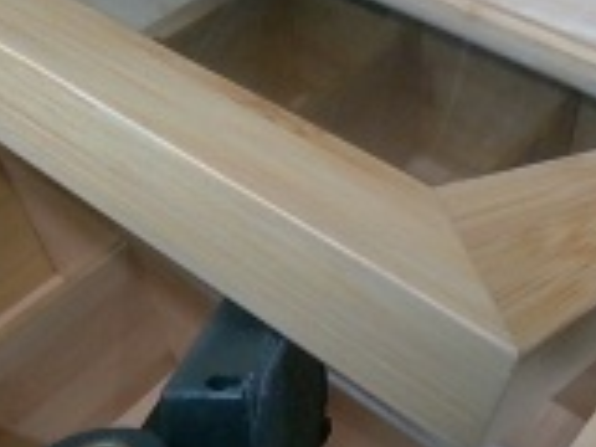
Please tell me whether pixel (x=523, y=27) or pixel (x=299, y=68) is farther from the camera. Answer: Pixel (x=299, y=68)
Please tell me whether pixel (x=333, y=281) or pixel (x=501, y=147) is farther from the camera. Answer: Pixel (x=501, y=147)
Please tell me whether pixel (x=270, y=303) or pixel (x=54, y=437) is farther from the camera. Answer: Pixel (x=54, y=437)
